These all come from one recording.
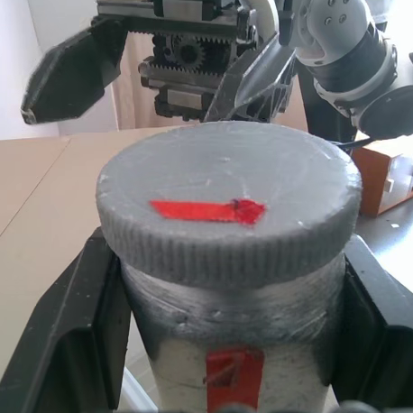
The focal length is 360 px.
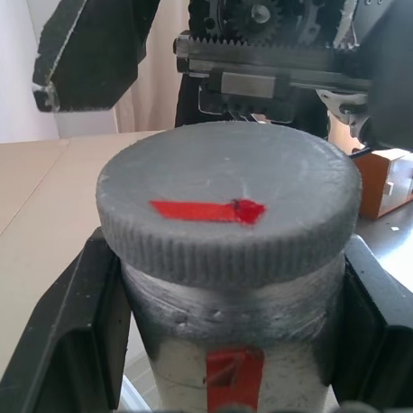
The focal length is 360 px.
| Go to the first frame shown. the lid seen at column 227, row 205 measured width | 4.4cm |
